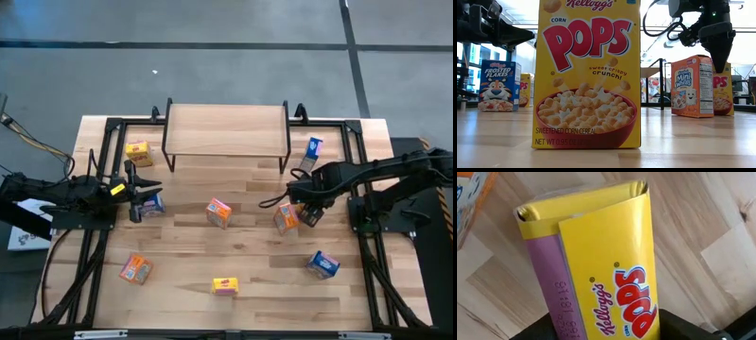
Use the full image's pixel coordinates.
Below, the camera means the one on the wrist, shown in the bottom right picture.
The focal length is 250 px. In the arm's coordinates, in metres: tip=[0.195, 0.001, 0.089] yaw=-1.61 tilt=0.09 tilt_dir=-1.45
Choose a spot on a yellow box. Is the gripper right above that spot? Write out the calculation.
Yellow box: pixel (605, 284)
Where the gripper would land: (612, 319)
Offset right in the picture ≈ -0.008 m
Offset up in the picture ≈ 0.027 m
Picture right, in the arm's axes = (cos(yaw), sin(yaw)) = (cos(-1.61), sin(-1.61)) = (-0.039, -0.999)
Picture up, in the arm's axes = (-sin(yaw), cos(yaw)) = (0.999, -0.039)
Move = offset right × picture right + offset up × picture up = -0.008 × (-0.039, -0.999) + 0.027 × (0.999, -0.039) = (0.027, 0.007) m
Goal = tip + move = (0.195, 0.001) + (0.027, 0.007) = (0.222, 0.008) m
Distance to move = √(0.027² + 0.007²) = 0.028 m
Lined up (within 0.02 m)? 0.028 ≥ 0.02, so no
